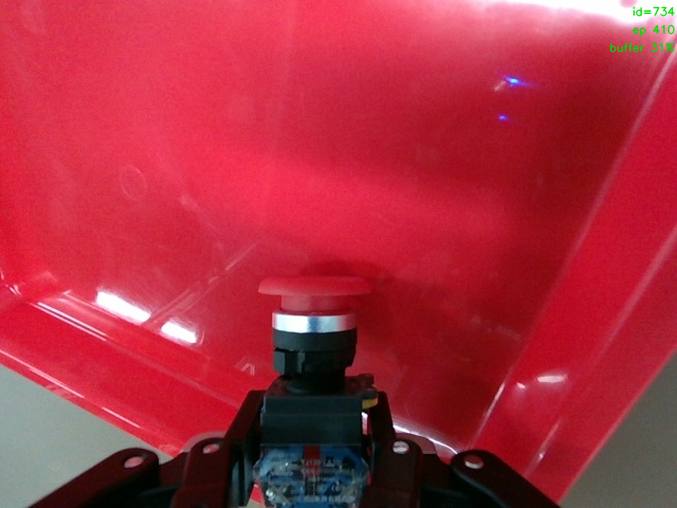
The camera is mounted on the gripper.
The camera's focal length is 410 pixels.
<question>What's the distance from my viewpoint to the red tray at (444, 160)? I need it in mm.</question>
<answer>~133 millimeters</answer>
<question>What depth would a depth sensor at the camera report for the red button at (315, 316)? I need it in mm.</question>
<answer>~133 millimeters</answer>
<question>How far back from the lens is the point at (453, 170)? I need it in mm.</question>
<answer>~133 millimeters</answer>
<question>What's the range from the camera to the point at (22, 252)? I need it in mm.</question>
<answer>~251 millimeters</answer>
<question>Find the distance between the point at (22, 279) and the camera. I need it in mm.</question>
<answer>~261 millimeters</answer>
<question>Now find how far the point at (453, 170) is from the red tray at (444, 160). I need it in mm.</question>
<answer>~4 millimeters</answer>
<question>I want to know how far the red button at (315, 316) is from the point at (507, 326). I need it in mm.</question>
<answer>~71 millimeters</answer>
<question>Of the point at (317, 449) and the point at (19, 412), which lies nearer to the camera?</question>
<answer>the point at (317, 449)</answer>
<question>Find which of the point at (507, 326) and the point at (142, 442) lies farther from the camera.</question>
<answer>the point at (142, 442)</answer>
